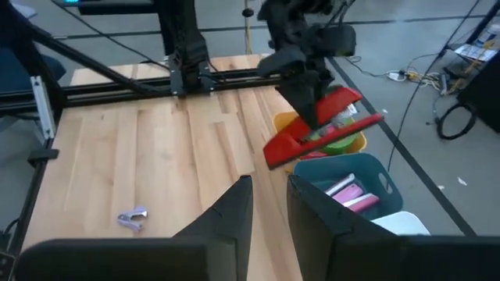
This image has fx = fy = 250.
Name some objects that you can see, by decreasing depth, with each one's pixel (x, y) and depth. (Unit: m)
1. white plastic container: [493, 30]; 2.519 m
2. white power adapter: [396, 76]; 2.404 m
3. black coiled cable: [439, 121]; 1.974 m
4. yellow plastic bowl: [280, 120]; 0.626 m
5. teal plastic bin: [372, 176]; 0.564 m
6. green object: [339, 147]; 0.563 m
7. purple staple remover: [126, 219]; 0.502 m
8. white plastic container: [400, 223]; 0.475 m

